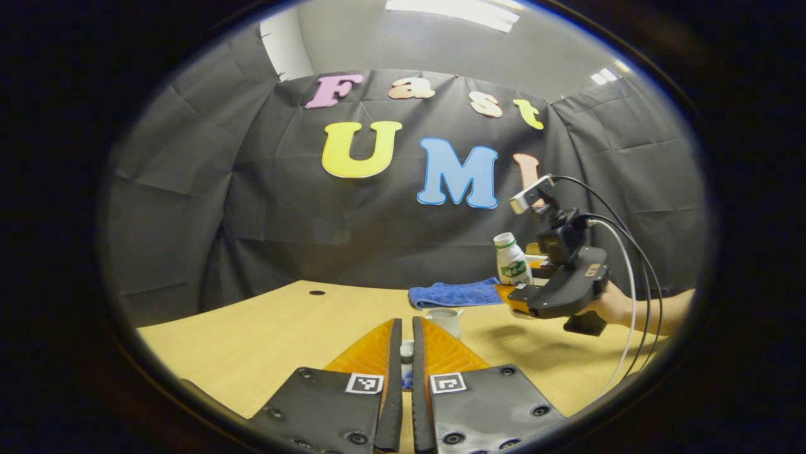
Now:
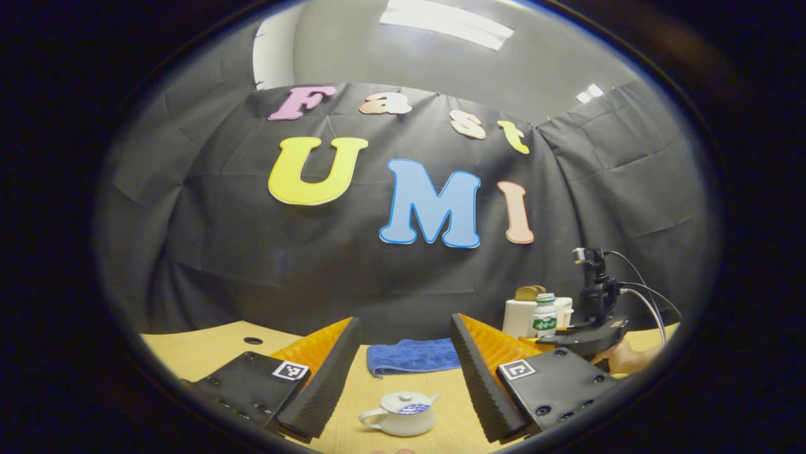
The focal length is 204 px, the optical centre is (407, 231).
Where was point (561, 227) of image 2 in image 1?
[571, 195]
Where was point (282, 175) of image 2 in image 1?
[333, 155]
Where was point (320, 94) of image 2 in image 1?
[349, 82]
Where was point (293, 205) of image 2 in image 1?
[347, 179]
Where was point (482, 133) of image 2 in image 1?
[499, 112]
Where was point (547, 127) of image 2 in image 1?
[561, 105]
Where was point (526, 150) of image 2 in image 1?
[541, 126]
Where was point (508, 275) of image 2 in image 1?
[522, 232]
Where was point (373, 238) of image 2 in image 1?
[412, 201]
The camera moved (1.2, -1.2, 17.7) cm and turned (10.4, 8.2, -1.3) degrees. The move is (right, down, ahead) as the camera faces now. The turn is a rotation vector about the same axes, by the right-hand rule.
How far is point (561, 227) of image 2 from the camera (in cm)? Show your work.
Match in image 1: (571, 195)
Lens distortion: too large to triangulate
Estimated depth ≈ 78.9 cm
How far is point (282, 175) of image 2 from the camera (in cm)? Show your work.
Match in image 1: (333, 155)
Lens distortion: too large to triangulate
Estimated depth ≈ 56.4 cm
